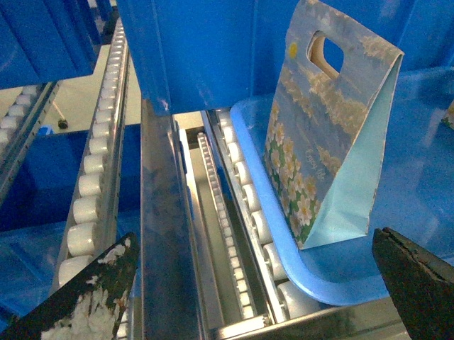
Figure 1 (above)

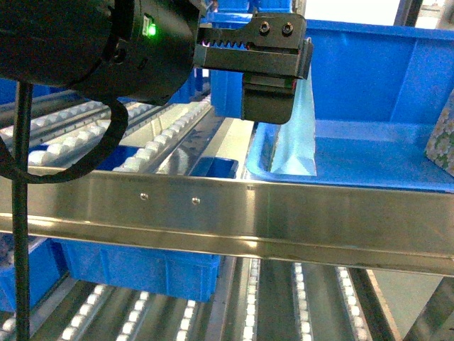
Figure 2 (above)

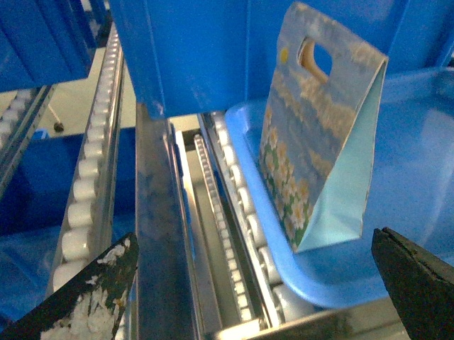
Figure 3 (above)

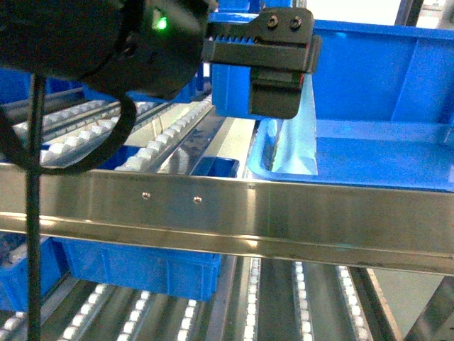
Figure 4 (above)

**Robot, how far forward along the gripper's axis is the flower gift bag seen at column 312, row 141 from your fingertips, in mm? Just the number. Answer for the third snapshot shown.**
101

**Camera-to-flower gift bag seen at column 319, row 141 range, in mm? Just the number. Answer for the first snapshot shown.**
191

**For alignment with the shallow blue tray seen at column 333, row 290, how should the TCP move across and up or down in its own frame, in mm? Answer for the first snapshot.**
right by 55, down by 88

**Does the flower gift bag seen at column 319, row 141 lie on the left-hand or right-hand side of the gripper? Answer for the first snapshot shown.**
right

